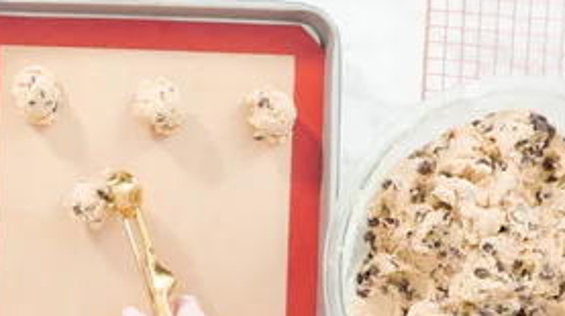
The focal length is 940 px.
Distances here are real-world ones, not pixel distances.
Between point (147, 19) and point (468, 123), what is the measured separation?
32 cm

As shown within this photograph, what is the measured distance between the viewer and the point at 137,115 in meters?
0.88

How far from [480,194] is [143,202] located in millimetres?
317

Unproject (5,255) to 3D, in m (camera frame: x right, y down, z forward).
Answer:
(-0.27, 0.09, 0.88)

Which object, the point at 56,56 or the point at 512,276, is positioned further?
the point at 56,56

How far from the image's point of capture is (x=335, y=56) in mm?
918

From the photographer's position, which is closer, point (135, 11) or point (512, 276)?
point (512, 276)

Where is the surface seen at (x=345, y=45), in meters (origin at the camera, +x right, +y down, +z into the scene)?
(0.06, -0.11, 0.99)

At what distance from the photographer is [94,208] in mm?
857

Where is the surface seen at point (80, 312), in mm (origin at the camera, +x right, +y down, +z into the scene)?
(-196, 151, 894)

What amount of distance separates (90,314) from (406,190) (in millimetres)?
327

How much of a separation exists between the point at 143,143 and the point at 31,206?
125 millimetres

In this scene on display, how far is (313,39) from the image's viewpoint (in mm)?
937

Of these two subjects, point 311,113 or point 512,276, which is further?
point 311,113

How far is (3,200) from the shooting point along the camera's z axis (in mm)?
885

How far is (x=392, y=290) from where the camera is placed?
811mm

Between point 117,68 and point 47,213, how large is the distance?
156mm

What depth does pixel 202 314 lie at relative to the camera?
874mm

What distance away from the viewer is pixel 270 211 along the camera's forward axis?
3.02ft

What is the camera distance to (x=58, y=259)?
35.1 inches

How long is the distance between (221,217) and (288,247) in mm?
73
